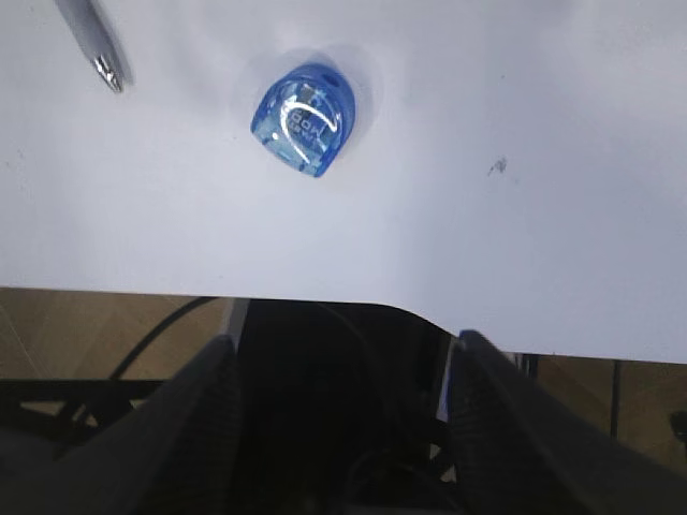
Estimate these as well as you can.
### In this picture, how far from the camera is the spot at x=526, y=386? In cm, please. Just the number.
9.2

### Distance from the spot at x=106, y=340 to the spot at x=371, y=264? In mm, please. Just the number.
1310

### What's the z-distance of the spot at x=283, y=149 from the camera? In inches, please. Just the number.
8.4

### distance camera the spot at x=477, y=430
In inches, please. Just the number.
3.9

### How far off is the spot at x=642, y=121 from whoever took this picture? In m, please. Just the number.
0.193

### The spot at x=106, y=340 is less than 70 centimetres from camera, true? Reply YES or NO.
NO

